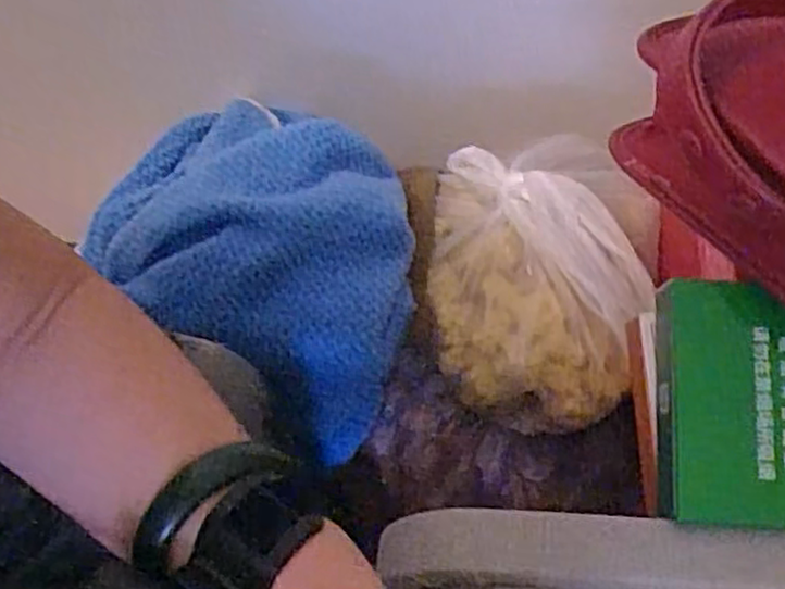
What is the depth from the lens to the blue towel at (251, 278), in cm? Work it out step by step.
Edges: (108, 193), (374, 421)
Real size across the line of sight ~ 26.2 cm
Size in pixels = sqrt((374 - 108)**2 + (421 - 193)**2) = 350 px
Focal length ~ 810 px
Depth = focal length * real size / size in pixels = 810 * 26.2 / 350 = 60.6 cm
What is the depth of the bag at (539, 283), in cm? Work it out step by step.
Edges: (547, 138), (547, 432)
Real size across the line of sight ~ 21.3 cm
Size in pixels = 432 - 138 = 294 px
Depth = focal length * real size / size in pixels = 810 * 21.3 / 294 = 58.7 cm
